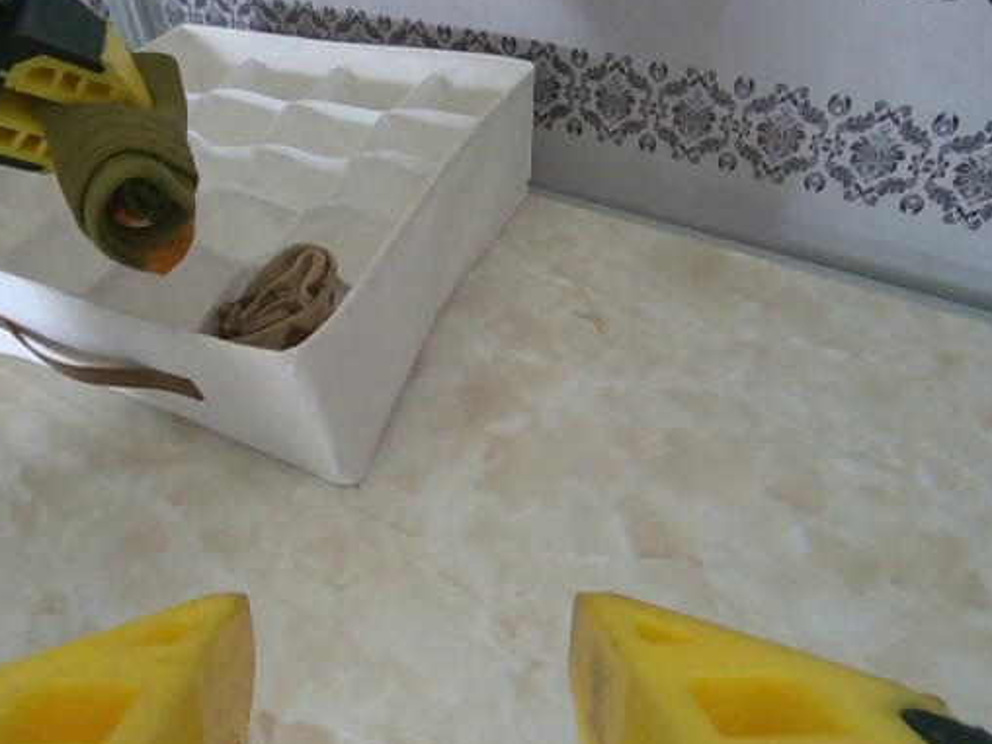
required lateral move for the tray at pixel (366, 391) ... Left
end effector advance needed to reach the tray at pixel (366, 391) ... 287 millimeters
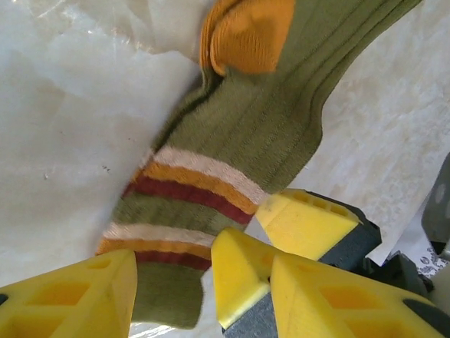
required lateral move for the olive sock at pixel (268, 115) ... Right
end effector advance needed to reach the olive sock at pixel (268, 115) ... 90 millimeters
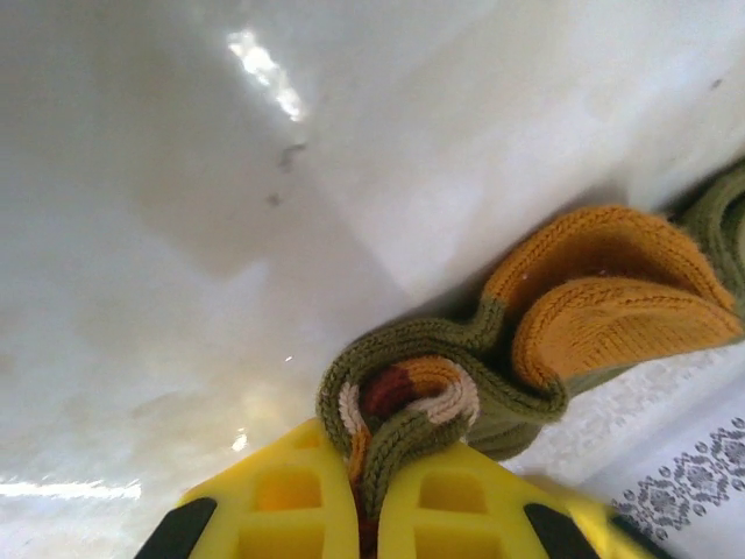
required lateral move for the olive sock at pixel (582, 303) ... Right
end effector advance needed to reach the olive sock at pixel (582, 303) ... 6 millimeters
